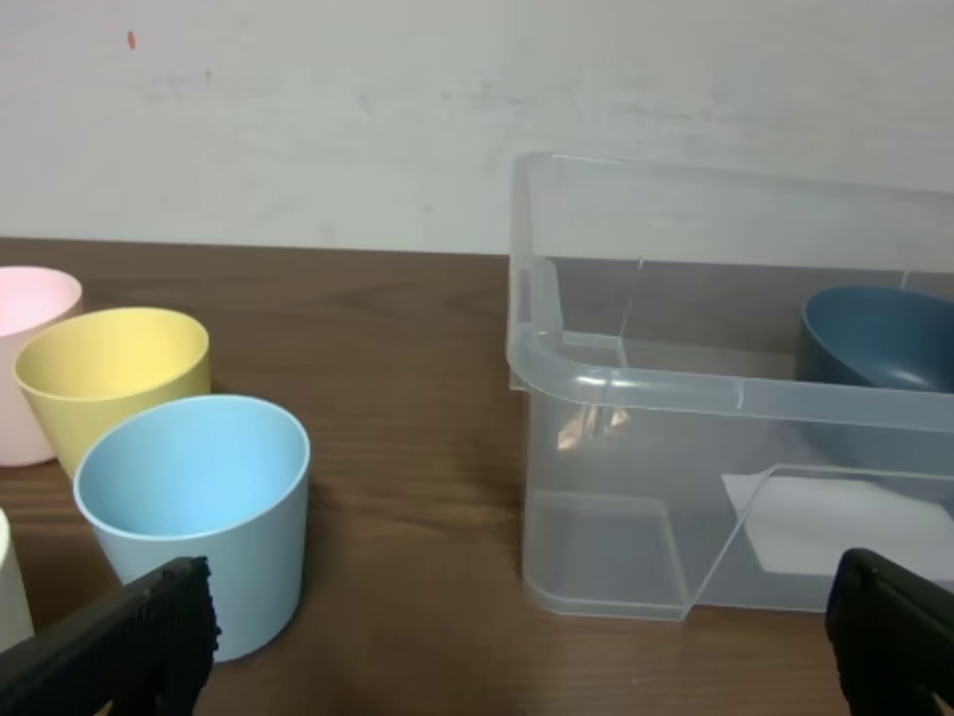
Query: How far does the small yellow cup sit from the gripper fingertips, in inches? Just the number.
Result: 12
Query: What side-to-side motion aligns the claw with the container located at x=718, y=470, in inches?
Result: right: 3
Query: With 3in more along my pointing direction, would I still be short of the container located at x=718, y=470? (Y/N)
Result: Y.
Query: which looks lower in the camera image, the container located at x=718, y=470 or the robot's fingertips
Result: The robot's fingertips.
